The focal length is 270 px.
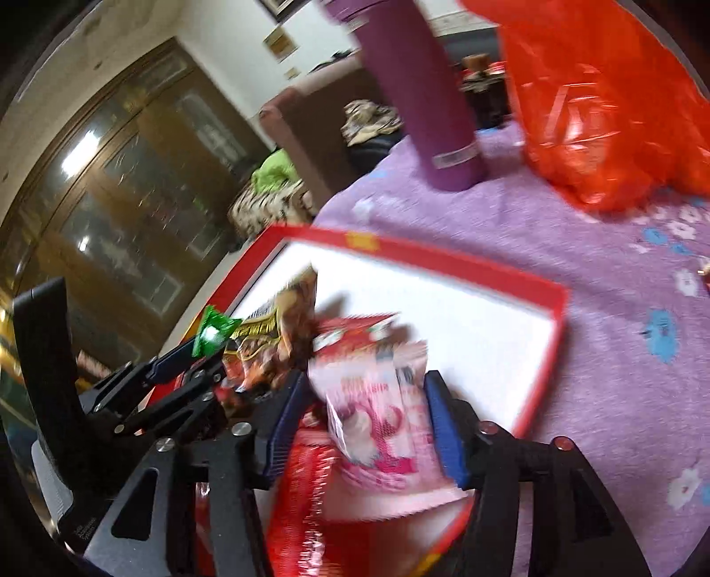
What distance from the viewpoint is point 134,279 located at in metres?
2.091

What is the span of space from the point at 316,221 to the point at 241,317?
124mm

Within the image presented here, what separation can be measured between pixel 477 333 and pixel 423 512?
0.095m

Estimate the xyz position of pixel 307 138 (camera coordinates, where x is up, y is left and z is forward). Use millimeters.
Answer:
(724, 239, 1008)

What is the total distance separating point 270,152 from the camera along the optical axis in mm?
2785

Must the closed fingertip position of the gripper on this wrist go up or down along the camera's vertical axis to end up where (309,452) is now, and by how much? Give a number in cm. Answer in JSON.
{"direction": "down", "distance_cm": 2.7}

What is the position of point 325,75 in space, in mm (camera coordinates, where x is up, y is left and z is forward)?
(1059, 168, 921)

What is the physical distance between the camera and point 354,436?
3.99 inches

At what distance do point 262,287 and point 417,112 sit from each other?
0.690 feet

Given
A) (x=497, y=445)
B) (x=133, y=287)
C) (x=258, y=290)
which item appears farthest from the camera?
(x=133, y=287)

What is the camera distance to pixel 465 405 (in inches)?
3.52

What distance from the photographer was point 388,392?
0.104 metres

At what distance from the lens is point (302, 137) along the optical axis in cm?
99.2

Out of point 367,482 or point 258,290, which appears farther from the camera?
point 258,290

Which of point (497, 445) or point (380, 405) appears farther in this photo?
point (380, 405)

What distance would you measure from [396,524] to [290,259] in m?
0.233

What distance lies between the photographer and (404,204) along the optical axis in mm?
214

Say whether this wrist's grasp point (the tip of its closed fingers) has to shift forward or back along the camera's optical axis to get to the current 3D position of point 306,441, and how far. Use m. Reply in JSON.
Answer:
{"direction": "back", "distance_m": 0.019}

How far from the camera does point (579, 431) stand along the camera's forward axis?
0.281ft

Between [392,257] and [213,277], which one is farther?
[213,277]

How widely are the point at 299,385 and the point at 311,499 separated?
0.050 meters

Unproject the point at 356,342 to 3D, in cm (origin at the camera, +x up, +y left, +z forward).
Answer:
(-1.9, 0.3, 13.7)

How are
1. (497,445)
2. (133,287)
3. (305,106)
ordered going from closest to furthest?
(497,445), (305,106), (133,287)

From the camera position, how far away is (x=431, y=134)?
0.182 metres

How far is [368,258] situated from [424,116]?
0.123 m

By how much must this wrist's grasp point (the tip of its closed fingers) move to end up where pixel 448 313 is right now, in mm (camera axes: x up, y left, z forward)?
(32, -48, 22)

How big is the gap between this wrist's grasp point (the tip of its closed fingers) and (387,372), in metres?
0.024
